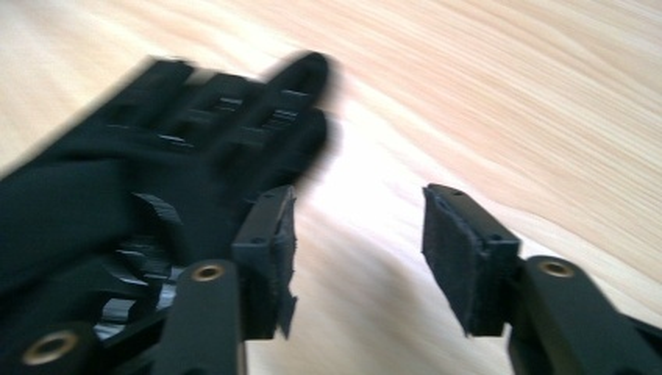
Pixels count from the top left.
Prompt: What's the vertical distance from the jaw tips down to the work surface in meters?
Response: 0.022 m

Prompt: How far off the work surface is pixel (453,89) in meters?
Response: 0.000 m

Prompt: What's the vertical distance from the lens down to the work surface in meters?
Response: 0.124 m

